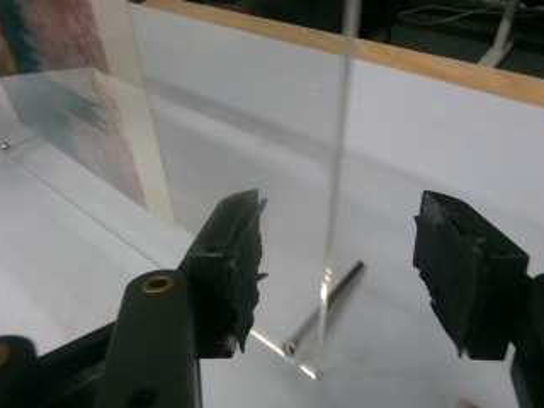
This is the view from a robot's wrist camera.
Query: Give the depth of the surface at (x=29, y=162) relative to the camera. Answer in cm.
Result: The camera is 33.8 centimetres from the surface at (x=29, y=162).
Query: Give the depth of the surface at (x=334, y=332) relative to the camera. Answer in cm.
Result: The camera is 19.6 centimetres from the surface at (x=334, y=332).
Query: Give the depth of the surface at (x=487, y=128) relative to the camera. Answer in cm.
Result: The camera is 28.6 centimetres from the surface at (x=487, y=128).
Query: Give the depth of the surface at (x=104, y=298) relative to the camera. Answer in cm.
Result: The camera is 23.2 centimetres from the surface at (x=104, y=298).
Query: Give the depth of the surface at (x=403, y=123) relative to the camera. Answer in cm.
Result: The camera is 30.5 centimetres from the surface at (x=403, y=123).
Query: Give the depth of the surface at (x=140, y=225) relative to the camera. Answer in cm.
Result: The camera is 26.8 centimetres from the surface at (x=140, y=225).
